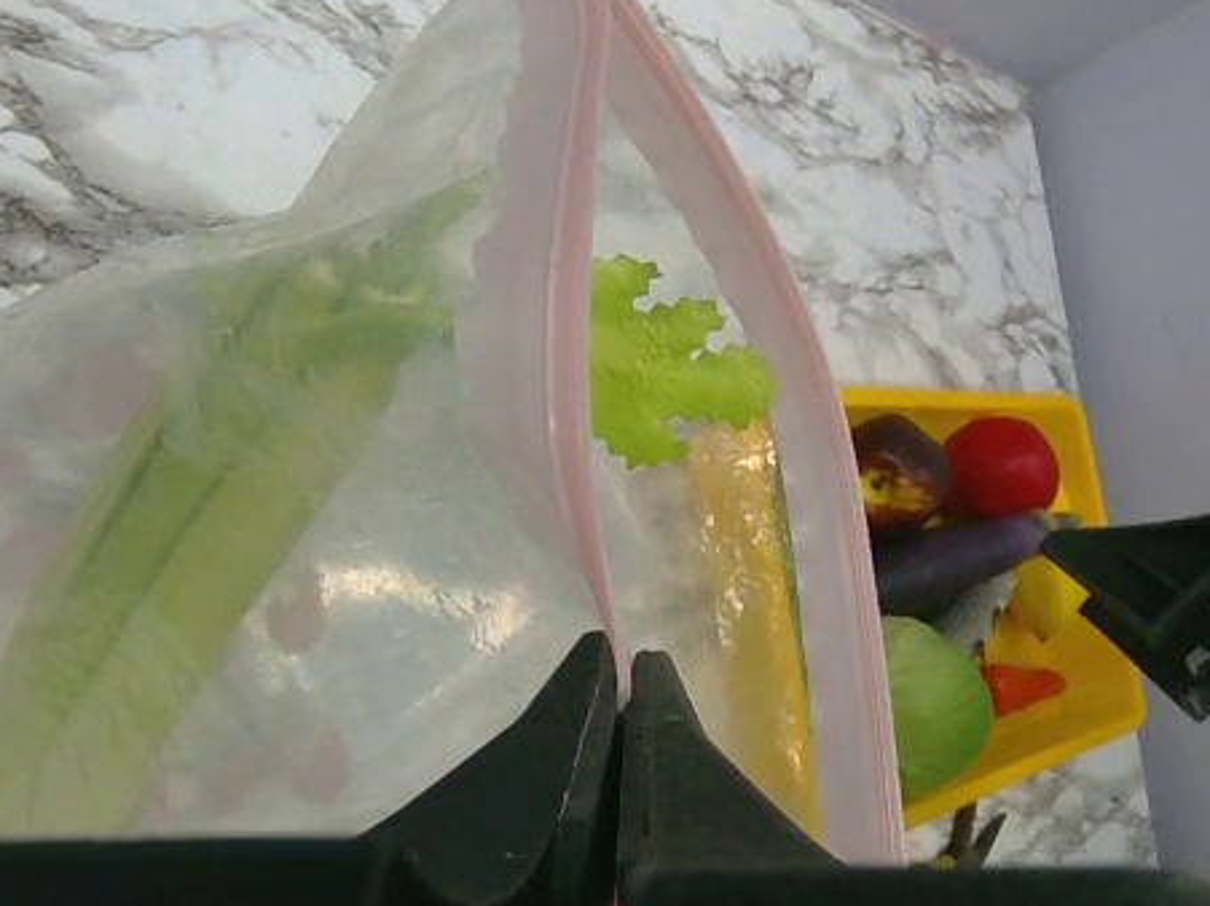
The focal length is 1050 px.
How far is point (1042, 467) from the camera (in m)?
0.70
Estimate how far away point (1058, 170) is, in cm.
96.4
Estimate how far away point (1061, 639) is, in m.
0.78
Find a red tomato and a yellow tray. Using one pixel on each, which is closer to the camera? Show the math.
Red tomato: pixel (1007, 470), depth ≈ 69.8 cm
Yellow tray: pixel (1101, 706), depth ≈ 76.9 cm
Compare the depths: 69.8 < 76.9
Closer: red tomato
